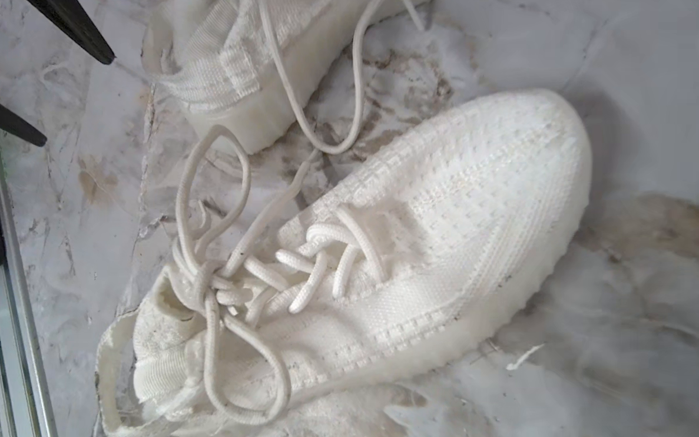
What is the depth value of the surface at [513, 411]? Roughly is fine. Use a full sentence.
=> The distance between the camera and the surface at [513, 411] comes out to 167 mm.
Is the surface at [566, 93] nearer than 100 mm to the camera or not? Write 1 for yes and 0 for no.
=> 0
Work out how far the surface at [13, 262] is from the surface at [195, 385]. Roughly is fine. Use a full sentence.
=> The estimated distance from the surface at [195, 385] to the surface at [13, 262] is 294 mm.
